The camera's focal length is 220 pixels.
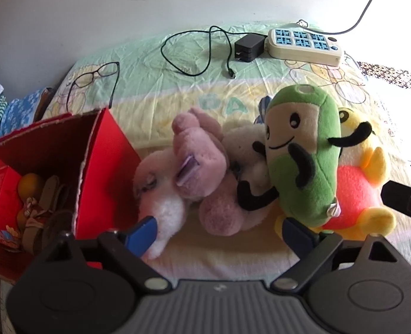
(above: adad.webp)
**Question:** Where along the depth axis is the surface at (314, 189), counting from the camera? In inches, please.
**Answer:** Around 6.0 inches.

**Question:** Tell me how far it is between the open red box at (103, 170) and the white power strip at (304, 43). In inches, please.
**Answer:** Around 17.1 inches.

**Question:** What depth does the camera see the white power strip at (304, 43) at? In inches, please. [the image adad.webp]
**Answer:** Around 14.7 inches.

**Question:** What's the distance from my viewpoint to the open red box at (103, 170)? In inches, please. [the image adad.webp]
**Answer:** Around 7.8 inches.

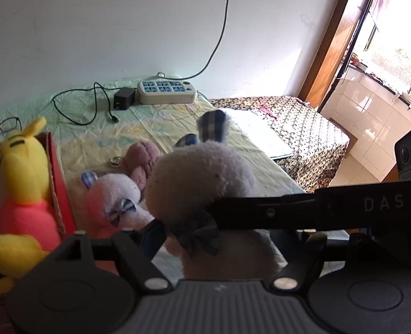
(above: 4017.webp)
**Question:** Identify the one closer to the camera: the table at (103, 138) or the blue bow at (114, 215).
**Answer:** The blue bow.

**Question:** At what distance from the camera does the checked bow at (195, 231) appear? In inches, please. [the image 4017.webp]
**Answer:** Around 4.7 inches.

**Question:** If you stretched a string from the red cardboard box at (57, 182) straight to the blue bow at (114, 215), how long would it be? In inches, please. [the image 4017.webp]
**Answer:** Around 3.4 inches.

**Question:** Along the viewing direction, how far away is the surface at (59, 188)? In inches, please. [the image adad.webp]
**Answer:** Around 11.5 inches.

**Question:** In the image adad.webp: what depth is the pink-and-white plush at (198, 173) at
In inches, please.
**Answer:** Around 6.1 inches.

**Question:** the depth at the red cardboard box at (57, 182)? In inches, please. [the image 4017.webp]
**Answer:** Around 7.5 inches.

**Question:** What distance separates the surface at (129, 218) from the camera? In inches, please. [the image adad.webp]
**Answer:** Around 9.5 inches.

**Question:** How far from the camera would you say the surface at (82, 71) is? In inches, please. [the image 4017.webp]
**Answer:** Around 21.5 inches.

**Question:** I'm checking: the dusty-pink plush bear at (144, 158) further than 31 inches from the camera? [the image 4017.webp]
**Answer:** No.

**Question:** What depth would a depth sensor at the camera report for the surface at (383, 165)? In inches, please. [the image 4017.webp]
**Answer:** Around 76.1 inches.

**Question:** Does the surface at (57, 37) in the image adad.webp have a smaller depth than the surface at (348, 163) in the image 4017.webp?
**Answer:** Yes.

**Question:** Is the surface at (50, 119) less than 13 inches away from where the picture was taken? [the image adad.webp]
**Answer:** Yes.

